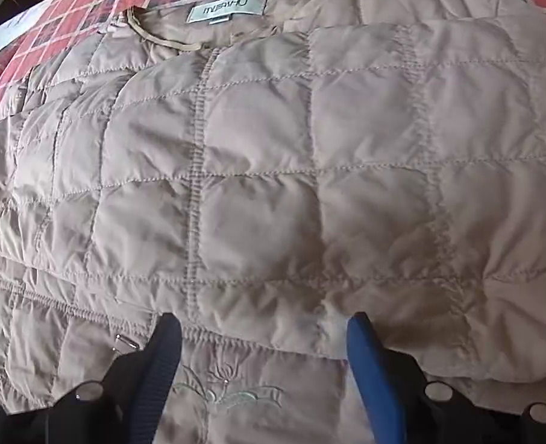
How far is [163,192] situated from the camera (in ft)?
0.55

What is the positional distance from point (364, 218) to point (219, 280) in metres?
0.06

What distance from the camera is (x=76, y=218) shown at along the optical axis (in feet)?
0.58

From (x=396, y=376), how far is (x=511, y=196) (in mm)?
93

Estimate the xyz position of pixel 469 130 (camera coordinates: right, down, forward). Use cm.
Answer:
(8.4, -4.0, 13.8)

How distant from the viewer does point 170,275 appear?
0.15 metres

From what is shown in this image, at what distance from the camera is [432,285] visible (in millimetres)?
128

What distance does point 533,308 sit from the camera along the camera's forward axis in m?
0.11

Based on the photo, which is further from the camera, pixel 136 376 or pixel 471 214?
pixel 471 214

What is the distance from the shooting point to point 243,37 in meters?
0.22

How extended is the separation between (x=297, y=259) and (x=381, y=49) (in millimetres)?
108

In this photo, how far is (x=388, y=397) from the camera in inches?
3.02

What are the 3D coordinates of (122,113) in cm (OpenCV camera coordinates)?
(-8.4, -6.1, 18.9)

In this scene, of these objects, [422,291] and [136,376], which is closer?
[136,376]

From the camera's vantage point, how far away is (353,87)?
15.8 centimetres

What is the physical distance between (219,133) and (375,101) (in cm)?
7.3

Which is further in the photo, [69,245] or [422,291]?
[69,245]

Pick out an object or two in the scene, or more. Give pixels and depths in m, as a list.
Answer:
- quilted jacket (294, 172): 0.155 m
